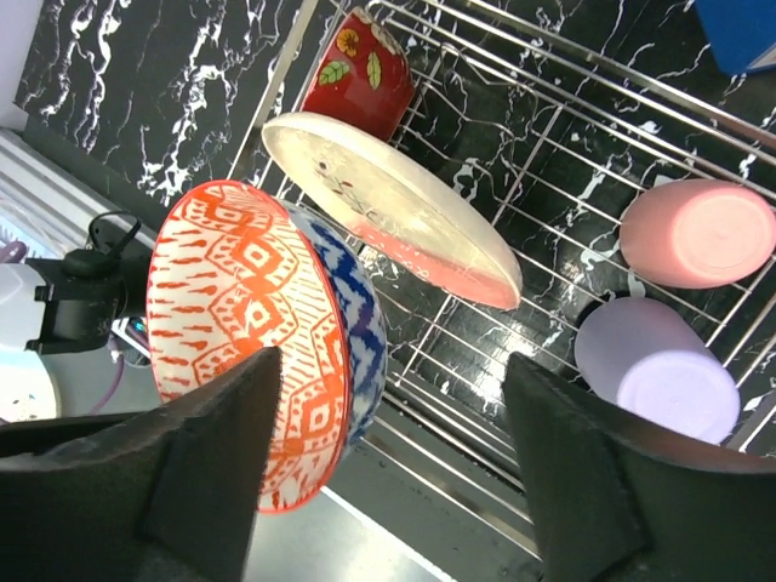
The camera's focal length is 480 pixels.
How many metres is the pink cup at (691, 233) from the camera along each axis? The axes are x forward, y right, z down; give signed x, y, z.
(0.264, 0.167, -0.035)
